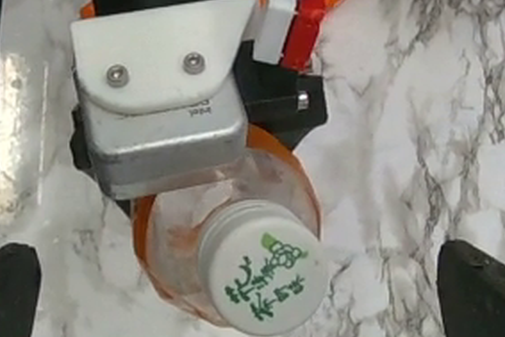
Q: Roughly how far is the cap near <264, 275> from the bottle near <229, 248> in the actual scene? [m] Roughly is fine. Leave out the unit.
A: 0.01
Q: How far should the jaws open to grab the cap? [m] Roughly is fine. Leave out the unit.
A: 0.03
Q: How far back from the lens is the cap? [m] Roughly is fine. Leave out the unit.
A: 0.16
